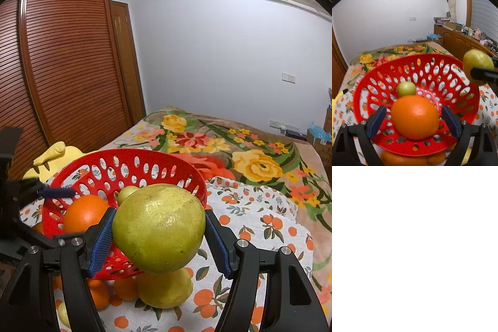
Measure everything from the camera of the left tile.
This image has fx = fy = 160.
the depth at the red perforated basket at 138,151? Report lengths in mm. Just the number.
299
What is the true 3D distance from the big yellow-green fruit at 159,227 to the floral blanket at 254,163? Report lengths in mm. Just the number.
860
closer to camera: pixel 70,254 or the floral blanket at 254,163?
pixel 70,254
Along the viewing direction, how far away is the big yellow-green fruit at 159,227? Report lengths in mm. Just the number.
85
Estimate depth: the yellow plush toy at 54,157. Report lengths in mm. Just the number.
659
I need to know if pixel 217,64 is closer than 700 mm to the camera. Return a boolean.
False
How far is pixel 149,283 from where the picture was taken? Report lengths in mm. Just the number.
137
Q: distance between pixel 208,74 and the yellow plush toy at 54,157? Report lengths in mm. Just the number.
1826
